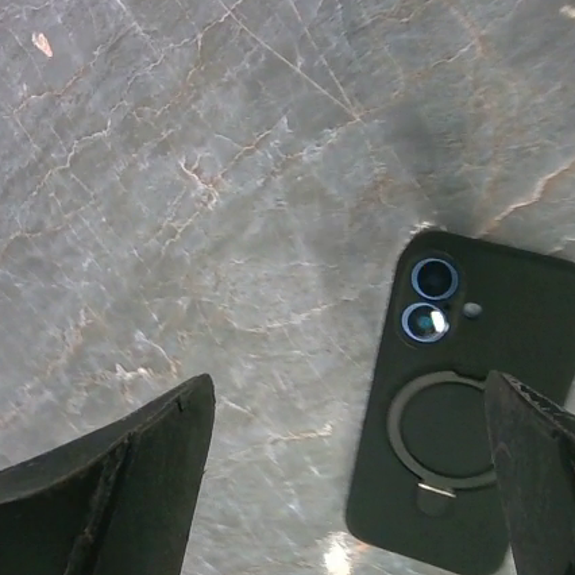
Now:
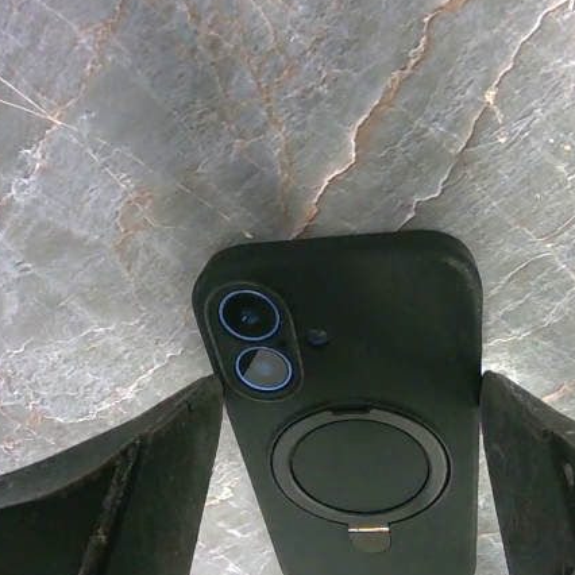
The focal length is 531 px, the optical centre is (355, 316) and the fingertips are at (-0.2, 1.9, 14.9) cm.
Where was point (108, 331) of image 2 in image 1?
[311, 267]
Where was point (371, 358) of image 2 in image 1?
[498, 338]
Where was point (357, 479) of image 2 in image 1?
[444, 439]
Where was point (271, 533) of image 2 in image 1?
[355, 472]
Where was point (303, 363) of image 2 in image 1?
[456, 326]
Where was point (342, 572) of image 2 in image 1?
[394, 528]
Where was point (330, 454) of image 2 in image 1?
[434, 408]
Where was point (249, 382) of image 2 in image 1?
[408, 330]
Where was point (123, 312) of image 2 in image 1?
[329, 256]
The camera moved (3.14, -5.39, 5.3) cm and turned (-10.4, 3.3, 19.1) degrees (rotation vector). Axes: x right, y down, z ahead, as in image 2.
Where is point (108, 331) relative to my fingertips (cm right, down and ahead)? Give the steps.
Match in image 1: (311, 267)
Lens distortion: small
Corrected for the turn = (311, 267) rotated by (10.4, -3.3, -19.1) degrees = (248, 191)
Shift in x = 248 - 108 = 140 px
Pixels from centre = 248 - 355 = -107 px
Depth = (focal length * move right - pixels from centre * move ahead) / shift = (531 * 3.14 - (-107) * 5.3) / 140 = (1667.34 - (-567.1)) / 140 = 2234.44 / 140 = 16.0 cm
Right of the camera = (x - centre x) * depth / focal length = (108 - 355) * 16.0 / 531 = -7.4 cm
Down from the camera = (y - centre y) * depth / focal length = (331 - 316) * 16.0 / 531 = 0.5 cm
Offset = (right, down, depth) - fingertips = (-7.4, 0.5, 16.0) - (-0.2, 1.9, 14.9) = (-7.2, -1.4, 1.1) cm
Between the fingers? no
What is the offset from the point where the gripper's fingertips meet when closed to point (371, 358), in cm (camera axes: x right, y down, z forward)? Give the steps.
Match in image 1: (498, 338)
Lens distortion: small
Corrected for the turn = (498, 338) rotated by (10.4, -3.3, -19.1) degrees = (452, 200)
Shift in y = 200 - 358 = -158 px
Pixels from centre = 200 - 316 = -116 px
Depth = (focal length * move down - pixels from centre * move ahead) / shift = (531 * (-5.39) - (-116) * 5.3) / (-158) = (-2862.09 - (-614.8)) / (-158) = -2247.29 / (-158) = 14.2 cm
Right of the camera = (x - centre x) * depth / focal length = (371 - 355) * 14.2 / 531 = 0.4 cm
Down from the camera = (y - centre y) * depth / focal length = (358 - 316) * 14.2 / 531 = 1.1 cm
Offset = (right, down, depth) - fingertips = (0.4, 1.1, 14.2) - (-0.2, 1.9, 14.9) = (0.6, -0.8, -0.7) cm
Between the fingers? maybe
